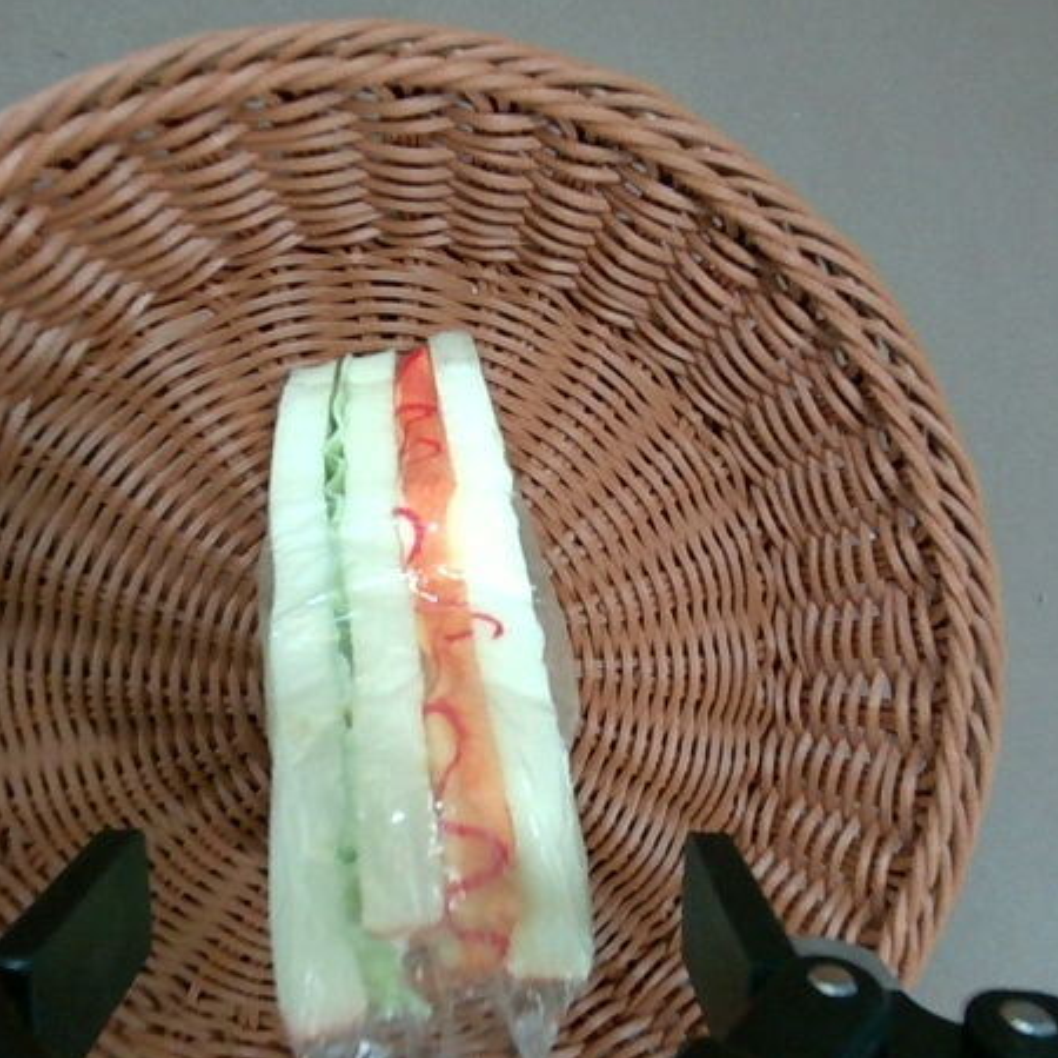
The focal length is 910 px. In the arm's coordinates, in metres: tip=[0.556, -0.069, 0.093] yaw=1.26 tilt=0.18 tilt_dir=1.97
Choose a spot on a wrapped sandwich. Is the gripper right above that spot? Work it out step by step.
Wrapped sandwich: pixel (414, 734)
Going straight down, the gripper lands at: (423, 849)
Error right in the picture ≈ -0.002 m
Error up in the picture ≈ 0.023 m
Picture right, in the arm's axes = (cos(yaw), sin(yaw)) = (cos(1.26), sin(1.26)) = (0.306, 0.952)
Picture up, in the arm's axes = (-sin(yaw), cos(yaw)) = (-0.952, 0.306)
Move = error right * picture right + error up * picture up = -0.002 * (0.306, 0.952) + 0.023 * (-0.952, 0.306) = (-0.023, 0.005) m
Target = tip + move = (0.556, -0.069) + (-0.023, 0.005) = (0.533, -0.064) m
Length of the move = sqrt((-0.023)^2 + 0.005^2) = 0.024 m
Lined up (within 0.02 m)? 0.024 >= 0.02, so no
